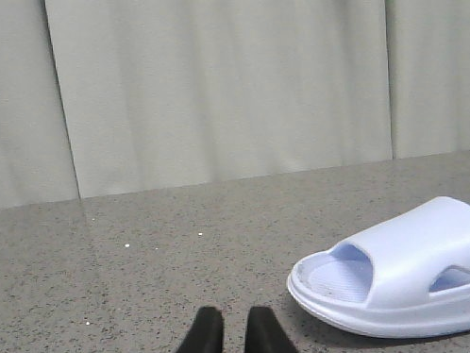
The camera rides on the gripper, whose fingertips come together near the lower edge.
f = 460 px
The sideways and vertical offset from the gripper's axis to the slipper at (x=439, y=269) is 119mm to the right and 55mm down.
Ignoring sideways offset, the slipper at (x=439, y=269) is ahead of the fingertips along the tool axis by 139mm.
